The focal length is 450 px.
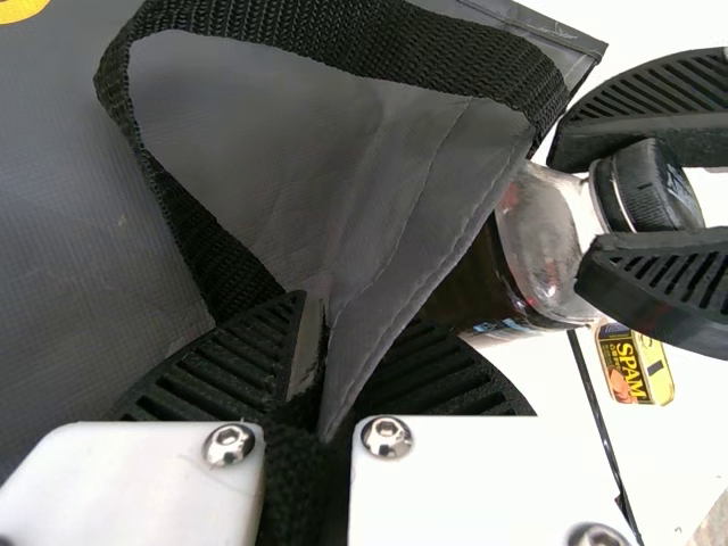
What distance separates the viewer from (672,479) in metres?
0.546

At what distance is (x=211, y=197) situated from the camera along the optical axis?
220 mm

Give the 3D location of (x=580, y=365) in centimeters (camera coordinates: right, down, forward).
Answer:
(24.3, 11.1, 49.4)

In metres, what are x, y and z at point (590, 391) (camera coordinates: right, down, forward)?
(0.254, 0.141, 0.494)

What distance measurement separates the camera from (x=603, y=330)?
0.522 metres

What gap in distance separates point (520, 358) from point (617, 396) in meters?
0.160

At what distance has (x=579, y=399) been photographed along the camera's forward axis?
1.577 ft

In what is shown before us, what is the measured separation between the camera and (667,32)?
0.625 metres

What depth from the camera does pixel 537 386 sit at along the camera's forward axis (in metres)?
0.449

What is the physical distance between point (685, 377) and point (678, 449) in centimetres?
10.5

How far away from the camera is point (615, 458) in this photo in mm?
495

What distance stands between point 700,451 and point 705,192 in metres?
0.356

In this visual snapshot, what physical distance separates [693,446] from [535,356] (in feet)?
1.093

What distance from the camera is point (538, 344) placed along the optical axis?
462mm

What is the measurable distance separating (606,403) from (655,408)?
0.109 meters

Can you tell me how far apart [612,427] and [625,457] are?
39mm

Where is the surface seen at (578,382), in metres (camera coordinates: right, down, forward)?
(0.236, 0.128, 0.486)

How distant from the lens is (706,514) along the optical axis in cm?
56.6
